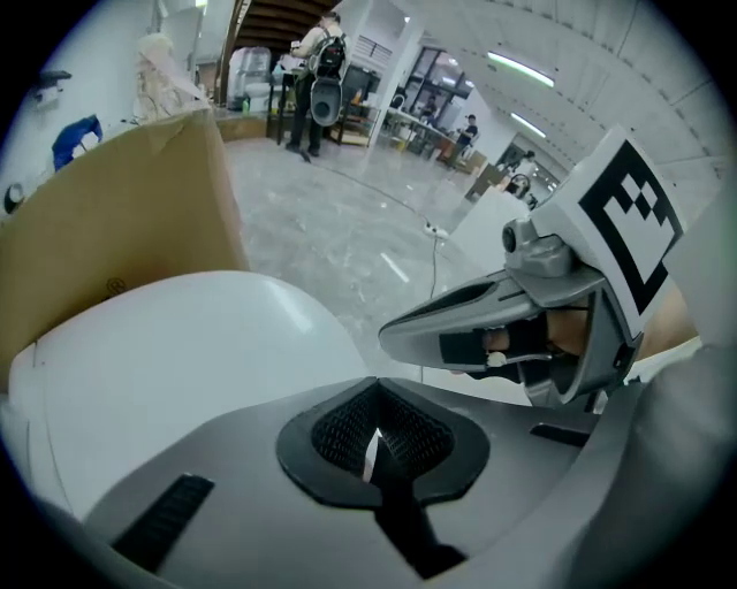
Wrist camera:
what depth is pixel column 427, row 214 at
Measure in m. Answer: 1.64 m.
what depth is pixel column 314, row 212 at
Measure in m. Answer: 1.08 m.
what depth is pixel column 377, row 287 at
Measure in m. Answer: 0.90 m.
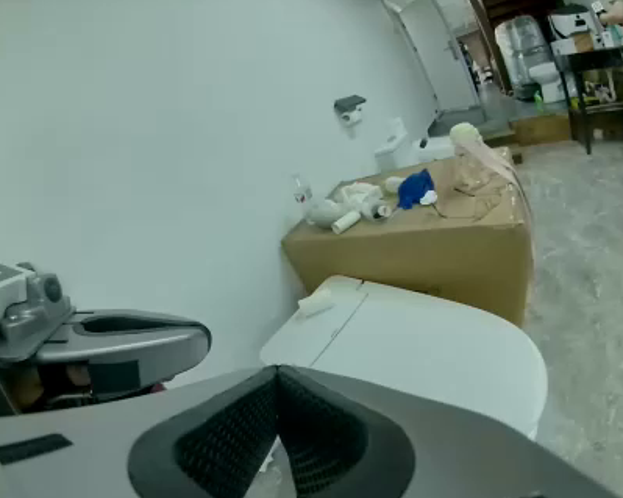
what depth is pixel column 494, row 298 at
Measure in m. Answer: 0.55 m.
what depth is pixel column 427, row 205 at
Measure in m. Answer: 0.69 m.
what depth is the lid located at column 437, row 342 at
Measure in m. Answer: 0.49 m.
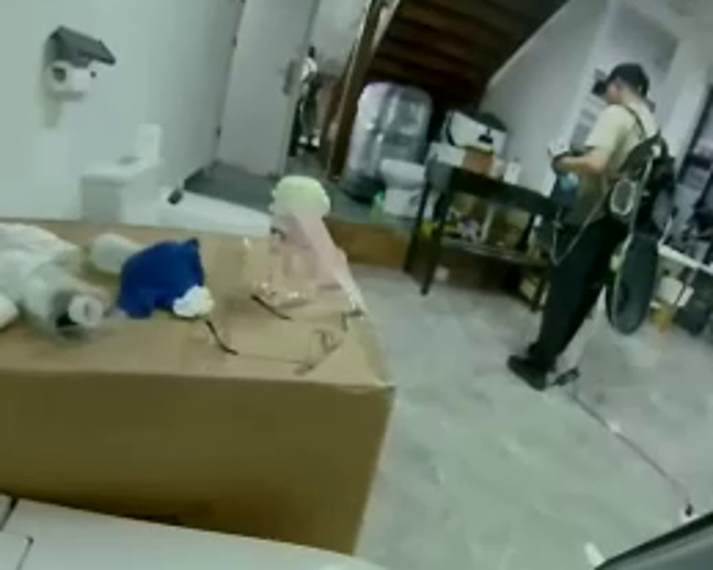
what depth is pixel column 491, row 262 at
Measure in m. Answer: 3.24 m.
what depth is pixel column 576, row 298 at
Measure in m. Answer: 1.84 m.
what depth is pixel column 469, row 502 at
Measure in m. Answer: 1.12 m.
